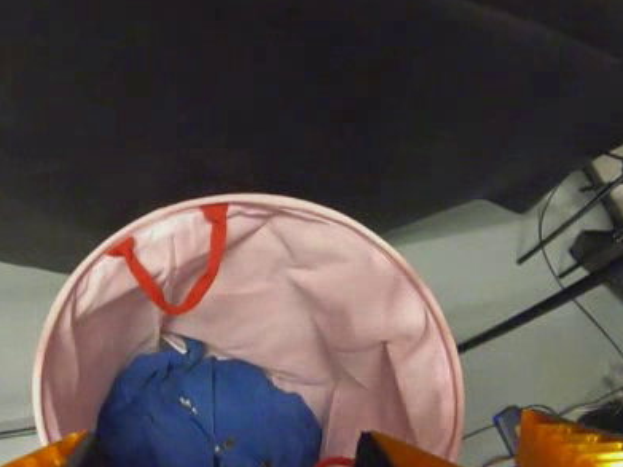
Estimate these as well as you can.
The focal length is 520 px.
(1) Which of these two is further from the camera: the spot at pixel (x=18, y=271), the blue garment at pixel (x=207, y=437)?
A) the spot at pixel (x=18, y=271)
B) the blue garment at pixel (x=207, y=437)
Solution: A)
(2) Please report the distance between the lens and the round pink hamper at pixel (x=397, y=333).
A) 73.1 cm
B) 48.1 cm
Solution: B)
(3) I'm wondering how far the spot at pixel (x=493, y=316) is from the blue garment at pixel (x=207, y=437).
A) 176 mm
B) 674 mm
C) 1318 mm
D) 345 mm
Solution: B)
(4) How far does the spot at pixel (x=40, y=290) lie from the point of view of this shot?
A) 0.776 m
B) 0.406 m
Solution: A)
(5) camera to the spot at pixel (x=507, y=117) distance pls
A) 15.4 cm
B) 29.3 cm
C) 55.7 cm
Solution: C)
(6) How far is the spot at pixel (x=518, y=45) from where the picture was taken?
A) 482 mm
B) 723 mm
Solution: A)
